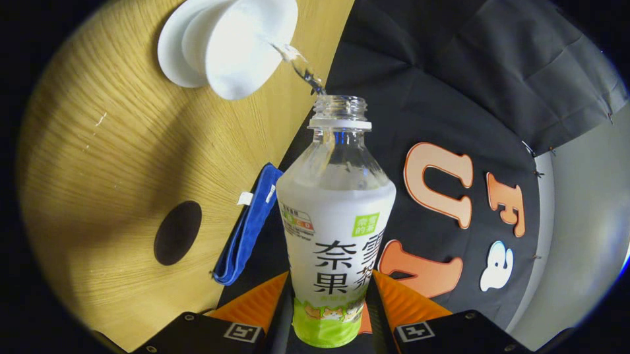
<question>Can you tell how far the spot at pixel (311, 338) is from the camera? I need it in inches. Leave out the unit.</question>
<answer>4.3</answer>
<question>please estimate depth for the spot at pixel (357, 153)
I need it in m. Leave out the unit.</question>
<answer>0.088</answer>
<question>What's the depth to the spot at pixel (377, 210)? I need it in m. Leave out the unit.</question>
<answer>0.079</answer>
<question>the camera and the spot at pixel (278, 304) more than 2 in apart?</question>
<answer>yes</answer>
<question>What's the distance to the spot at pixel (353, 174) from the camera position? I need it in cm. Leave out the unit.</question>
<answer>8.2</answer>
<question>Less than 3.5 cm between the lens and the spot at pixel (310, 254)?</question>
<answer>no</answer>
